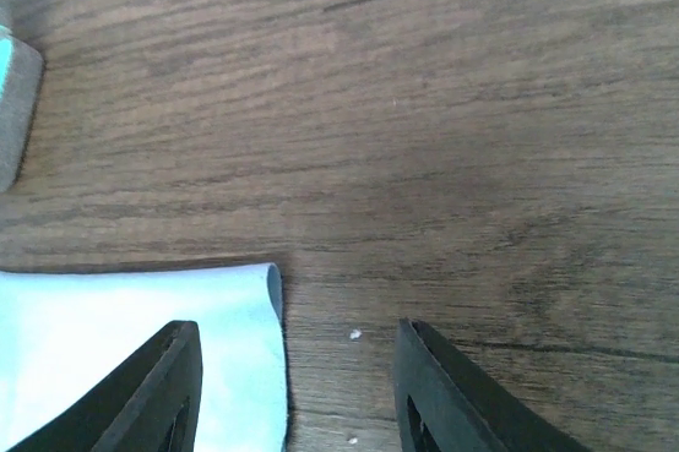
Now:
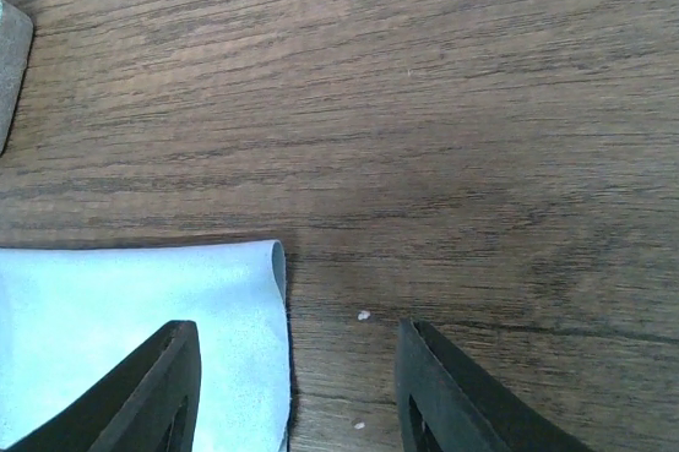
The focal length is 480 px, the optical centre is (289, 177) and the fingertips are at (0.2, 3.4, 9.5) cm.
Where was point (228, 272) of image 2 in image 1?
[227, 294]
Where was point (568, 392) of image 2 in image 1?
[549, 407]
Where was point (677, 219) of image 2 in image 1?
[647, 239]
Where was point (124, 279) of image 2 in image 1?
[130, 302]
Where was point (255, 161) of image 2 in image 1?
[251, 187]
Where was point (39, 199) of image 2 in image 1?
[50, 225]
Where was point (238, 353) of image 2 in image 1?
[237, 372]
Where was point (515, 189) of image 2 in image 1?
[495, 211]
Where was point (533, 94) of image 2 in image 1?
[511, 121]
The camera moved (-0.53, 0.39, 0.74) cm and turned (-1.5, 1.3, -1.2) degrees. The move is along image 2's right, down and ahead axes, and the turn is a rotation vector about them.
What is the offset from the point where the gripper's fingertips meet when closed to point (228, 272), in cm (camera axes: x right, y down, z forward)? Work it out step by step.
Match in image 1: (227, 294)
Lens distortion: small
Corrected for the turn = (227, 294) rotated by (1.5, -1.3, 1.2) degrees = (214, 280)
Disparity in x = 214 - 228 = -14 px
Pixels from centre = 214 - 289 = -75 px
Depth = (focal length × move right - pixels from centre × move ahead) / disparity = (480 × (-0.53) - (-75) × 0.74) / (-14) = (-254.4 - (-55.5)) / (-14) = -198.9 / (-14) = 14.2 cm
Right of the camera = (x - centre x) × depth / focal length = (228 - 289) × 14.2 / 480 = -1.8 cm
Down from the camera = (y - centre y) × depth / focal length = (272 - 177) × 14.2 / 480 = 2.8 cm
From the fingertips = (right, down, depth) - fingertips = (-1.8, 2.8, 14.2) - (0.2, 3.4, 9.5) = (-2.0, -0.6, 4.7) cm
Is that point where the fingertips would close? no
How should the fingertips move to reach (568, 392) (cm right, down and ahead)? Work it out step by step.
Match in image 1: (549, 407)
Lens distortion: small
Corrected for the turn = (549, 407) rotated by (1.5, -1.3, 1.2) degrees = (527, 394)
Disparity in x = 527 - 568 = -41 px
Pixels from centre = 527 - 289 = 238 px
Depth = (focal length × move right - pixels from centre × move ahead) / disparity = (480 × (-0.53) - 238 × 0.74) / (-41) = (-254.4 - 176.12) / (-41) = -430.52 / (-41) = 10.5 cm
Right of the camera = (x - centre x) × depth / focal length = (568 - 289) × 10.5 / 480 = 6.1 cm
Down from the camera = (y - centre y) × depth / focal length = (392 - 177) × 10.5 / 480 = 4.7 cm
From the fingertips = (right, down, depth) - fingertips = (6.1, 4.7, 10.5) - (0.2, 3.4, 9.5) = (5.9, 1.3, 1.0) cm
Is that point where the fingertips would close? no
